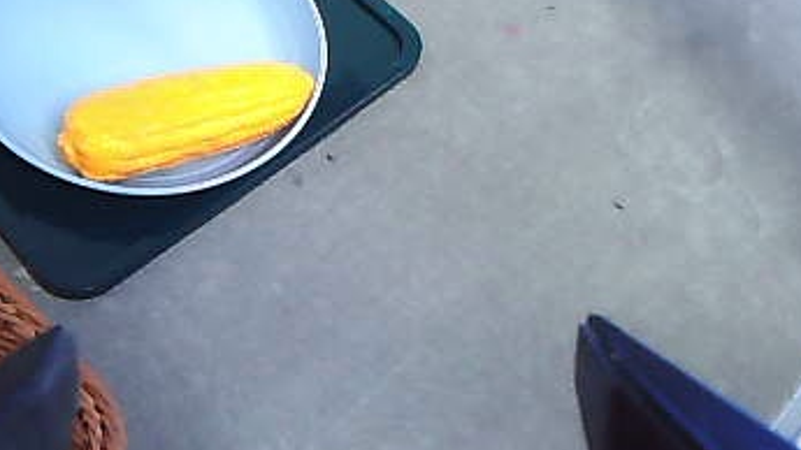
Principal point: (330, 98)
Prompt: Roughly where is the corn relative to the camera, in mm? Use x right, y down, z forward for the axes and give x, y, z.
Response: (-74, 11, 544)

